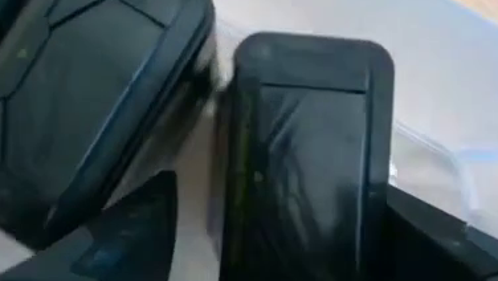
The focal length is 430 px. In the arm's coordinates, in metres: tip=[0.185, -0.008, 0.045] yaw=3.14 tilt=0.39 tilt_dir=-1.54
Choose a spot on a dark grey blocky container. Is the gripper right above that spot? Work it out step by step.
Dark grey blocky container: at (305, 191)
Spot straight below the gripper: (268, 191)
Gap right in the picture ≈ 0.005 m
Gap up in the picture ≈ 0.003 m
Picture right, in the arm's axes = (cos(yaw), sin(yaw)) = (cos(3.14), sin(3.14)) = (-1.000, 0.002)
Picture up, in the arm's axes = (-sin(yaw), cos(yaw)) = (-0.002, -1.000)
Move = gap right × picture right + gap up × picture up = 0.005 × (-1.000, 0.002) + 0.003 × (-0.002, -1.000) = (-0.005, -0.003) m
Goal = tip + move = (0.185, -0.008) + (-0.005, -0.003) = (0.180, -0.011) m
Length of the move = √((-0.005)² + (-0.003)²) = 0.006 m
Lined up (within 0.02 m)? 0.006 < 0.02, so yes
